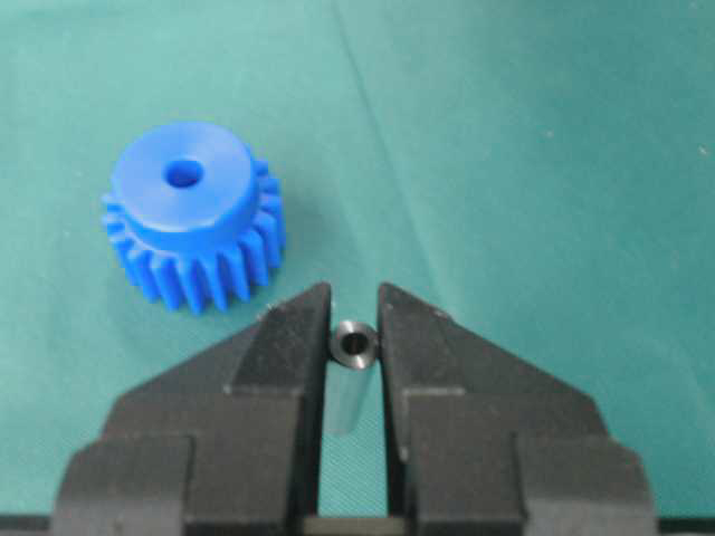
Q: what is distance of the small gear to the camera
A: Around 243 mm.
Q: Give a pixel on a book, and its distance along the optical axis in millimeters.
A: Not in the image.
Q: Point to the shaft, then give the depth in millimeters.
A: 355,343, 152 mm
